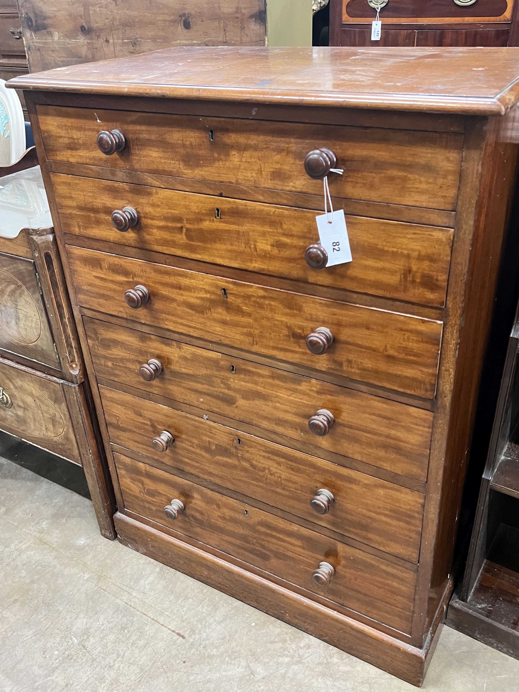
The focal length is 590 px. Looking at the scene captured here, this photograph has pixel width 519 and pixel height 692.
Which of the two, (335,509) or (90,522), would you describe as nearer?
(335,509)

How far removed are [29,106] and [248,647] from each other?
4.43 feet

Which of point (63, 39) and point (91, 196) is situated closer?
point (91, 196)

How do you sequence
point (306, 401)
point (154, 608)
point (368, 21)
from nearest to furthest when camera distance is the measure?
point (306, 401) < point (154, 608) < point (368, 21)

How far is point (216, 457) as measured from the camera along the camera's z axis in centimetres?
142

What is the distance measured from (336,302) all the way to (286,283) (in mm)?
104

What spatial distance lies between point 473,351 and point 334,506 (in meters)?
0.44

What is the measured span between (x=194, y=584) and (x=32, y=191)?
4.15ft

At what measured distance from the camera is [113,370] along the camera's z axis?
4.91ft

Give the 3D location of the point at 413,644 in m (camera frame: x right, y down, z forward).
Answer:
(0.35, 0.67, 1.32)

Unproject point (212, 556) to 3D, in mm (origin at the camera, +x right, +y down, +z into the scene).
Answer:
(-127, 568, 1581)

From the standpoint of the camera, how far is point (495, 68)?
968mm

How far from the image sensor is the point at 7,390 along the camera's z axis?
5.79 feet

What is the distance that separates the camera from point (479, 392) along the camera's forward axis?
137 cm

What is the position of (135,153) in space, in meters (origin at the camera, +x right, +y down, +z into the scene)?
(-0.24, -0.37, 1.14)

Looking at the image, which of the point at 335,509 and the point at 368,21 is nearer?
the point at 335,509

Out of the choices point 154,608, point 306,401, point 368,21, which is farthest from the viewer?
point 368,21

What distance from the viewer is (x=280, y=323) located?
1137mm

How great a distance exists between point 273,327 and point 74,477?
3.93 feet

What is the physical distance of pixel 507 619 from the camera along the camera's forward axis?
1401 millimetres

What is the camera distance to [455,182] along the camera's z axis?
2.80 feet

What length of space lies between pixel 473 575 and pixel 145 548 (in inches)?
35.6

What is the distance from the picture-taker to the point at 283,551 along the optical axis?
1424 mm
